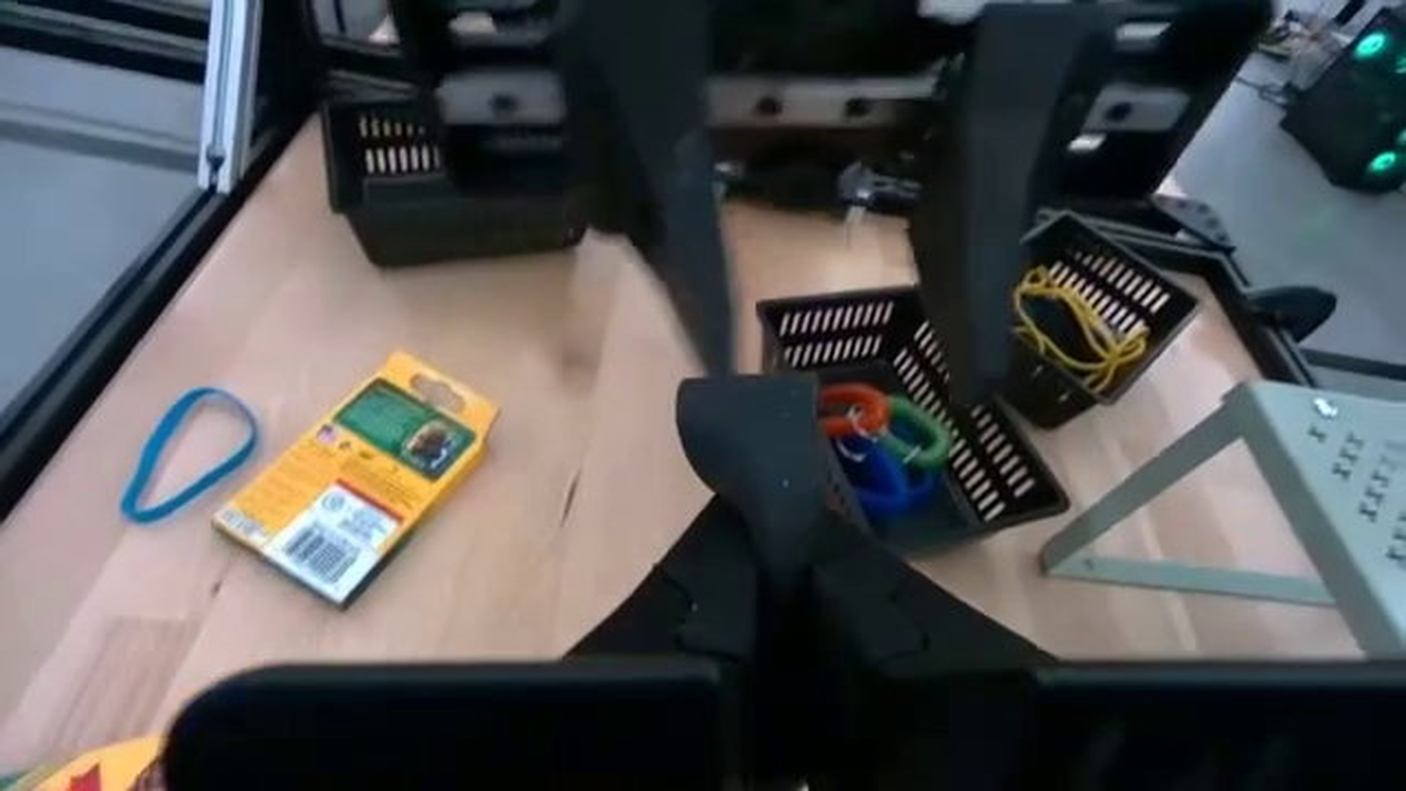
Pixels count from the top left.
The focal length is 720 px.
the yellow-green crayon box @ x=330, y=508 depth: 31.6cm
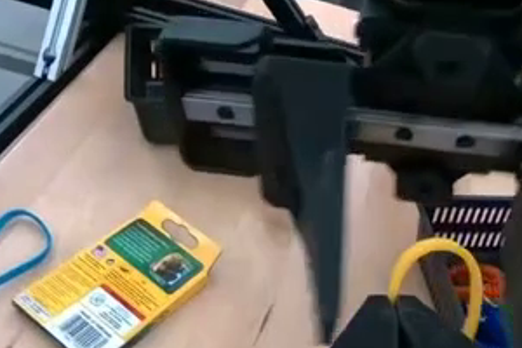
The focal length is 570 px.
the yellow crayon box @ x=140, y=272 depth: 37.0cm
